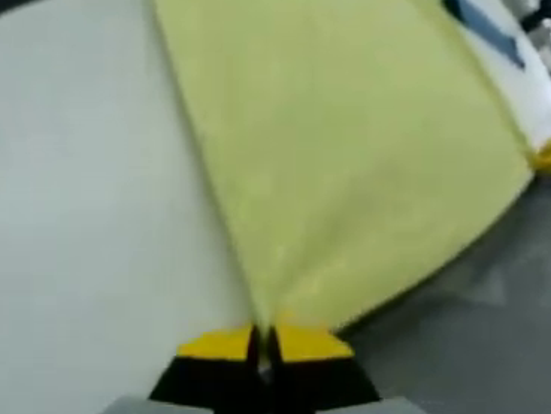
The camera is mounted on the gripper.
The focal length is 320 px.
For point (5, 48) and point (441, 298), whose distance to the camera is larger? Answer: Point (441, 298).
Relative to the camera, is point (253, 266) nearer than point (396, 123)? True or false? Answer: True.
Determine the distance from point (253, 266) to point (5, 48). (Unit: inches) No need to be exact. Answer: 7 inches.
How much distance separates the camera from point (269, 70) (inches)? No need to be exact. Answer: 6 inches.
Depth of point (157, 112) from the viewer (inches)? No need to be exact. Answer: 5 inches.
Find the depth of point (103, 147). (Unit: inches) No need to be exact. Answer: 5 inches.
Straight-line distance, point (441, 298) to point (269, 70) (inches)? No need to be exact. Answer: 7 inches.
